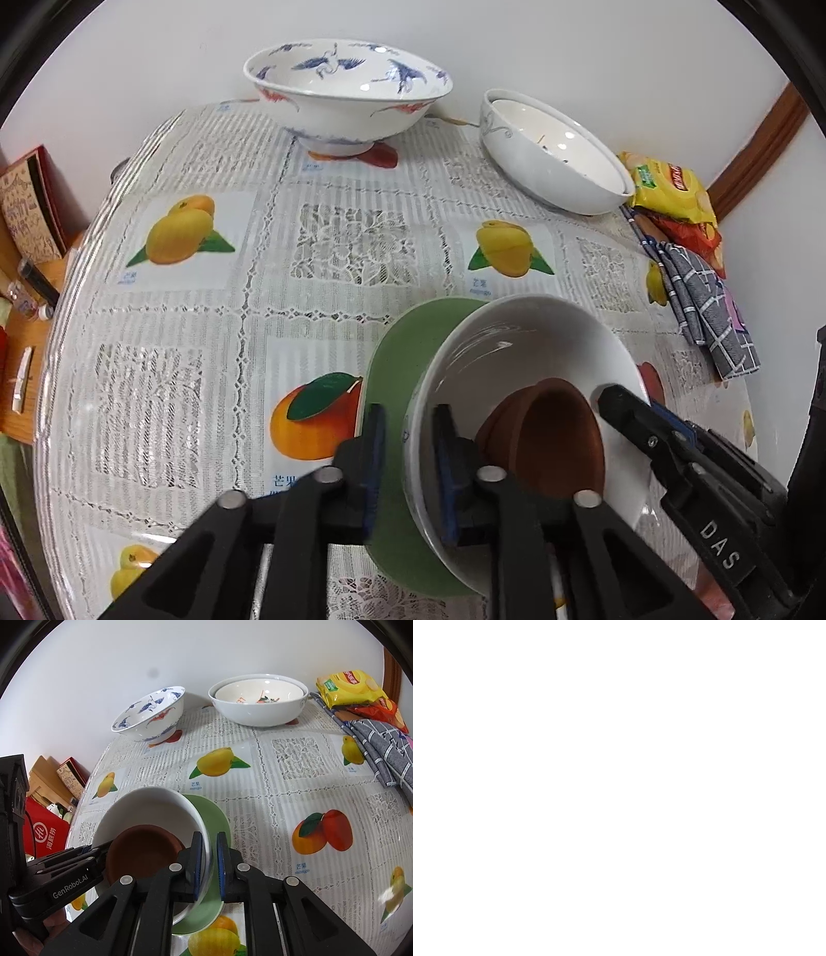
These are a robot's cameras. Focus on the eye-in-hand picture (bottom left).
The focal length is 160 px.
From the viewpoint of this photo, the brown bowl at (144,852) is 12.4 cm away.
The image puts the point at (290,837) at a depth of 15.6 cm.
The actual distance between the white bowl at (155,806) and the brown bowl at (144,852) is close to 4.5 cm.
